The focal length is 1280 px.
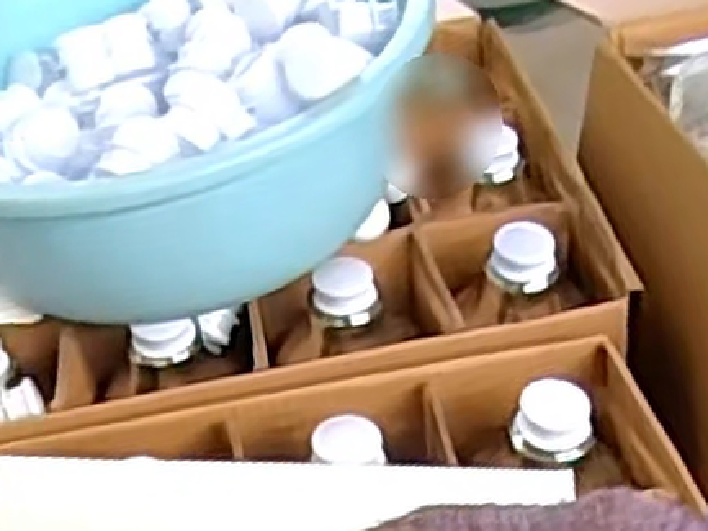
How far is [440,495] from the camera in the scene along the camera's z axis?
679mm

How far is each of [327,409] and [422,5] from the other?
0.828 ft

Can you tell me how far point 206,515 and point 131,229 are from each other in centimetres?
17.1

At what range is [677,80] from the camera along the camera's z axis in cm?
87.1

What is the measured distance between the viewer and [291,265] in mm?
793

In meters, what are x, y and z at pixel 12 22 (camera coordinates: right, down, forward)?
(-0.247, -0.176, 0.914)

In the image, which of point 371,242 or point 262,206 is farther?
point 371,242

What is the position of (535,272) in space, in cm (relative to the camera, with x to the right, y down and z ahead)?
(11.5, 0.4, 81.5)

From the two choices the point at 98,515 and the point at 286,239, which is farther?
the point at 286,239

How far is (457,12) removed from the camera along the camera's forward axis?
41.58 inches

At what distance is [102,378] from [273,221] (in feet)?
0.63

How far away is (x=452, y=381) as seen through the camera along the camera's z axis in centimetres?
76.5

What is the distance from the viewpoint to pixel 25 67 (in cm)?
91.6

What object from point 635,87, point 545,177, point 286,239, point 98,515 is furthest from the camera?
point 545,177

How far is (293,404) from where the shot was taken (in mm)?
759

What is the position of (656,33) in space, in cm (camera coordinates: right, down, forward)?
(24.4, -18.7, 103.7)

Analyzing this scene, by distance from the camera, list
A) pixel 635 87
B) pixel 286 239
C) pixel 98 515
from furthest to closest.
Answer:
pixel 635 87
pixel 286 239
pixel 98 515

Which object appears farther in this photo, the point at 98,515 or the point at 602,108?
the point at 602,108

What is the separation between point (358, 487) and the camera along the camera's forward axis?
683mm

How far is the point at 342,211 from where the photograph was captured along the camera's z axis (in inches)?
31.44

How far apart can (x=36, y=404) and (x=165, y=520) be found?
14.2 cm

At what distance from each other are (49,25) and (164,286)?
0.26 meters
